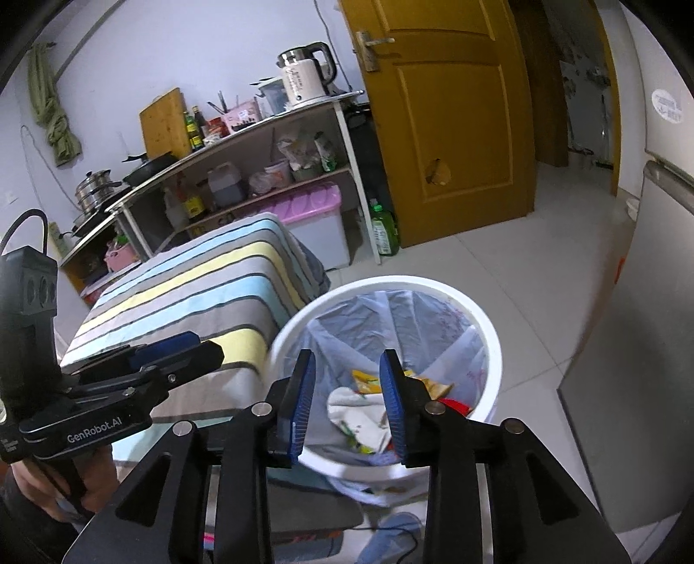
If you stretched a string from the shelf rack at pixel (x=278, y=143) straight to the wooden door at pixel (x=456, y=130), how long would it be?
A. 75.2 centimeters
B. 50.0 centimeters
A. 75.2 centimeters

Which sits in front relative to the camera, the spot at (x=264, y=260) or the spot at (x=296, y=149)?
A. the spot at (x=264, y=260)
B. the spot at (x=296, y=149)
A. the spot at (x=264, y=260)

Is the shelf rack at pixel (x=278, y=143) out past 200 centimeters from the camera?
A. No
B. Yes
A. No

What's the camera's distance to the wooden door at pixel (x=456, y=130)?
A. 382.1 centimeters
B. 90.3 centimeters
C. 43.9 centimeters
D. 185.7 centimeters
B. 90.3 centimeters

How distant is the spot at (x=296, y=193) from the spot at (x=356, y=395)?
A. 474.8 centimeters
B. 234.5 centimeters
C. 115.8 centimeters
C. 115.8 centimeters

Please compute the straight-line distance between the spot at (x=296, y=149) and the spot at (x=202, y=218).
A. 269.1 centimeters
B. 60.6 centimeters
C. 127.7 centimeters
B. 60.6 centimeters

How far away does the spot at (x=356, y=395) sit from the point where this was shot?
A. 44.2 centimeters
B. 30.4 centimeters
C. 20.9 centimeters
B. 30.4 centimeters

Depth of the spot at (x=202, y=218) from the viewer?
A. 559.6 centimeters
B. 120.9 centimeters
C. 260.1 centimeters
B. 120.9 centimeters

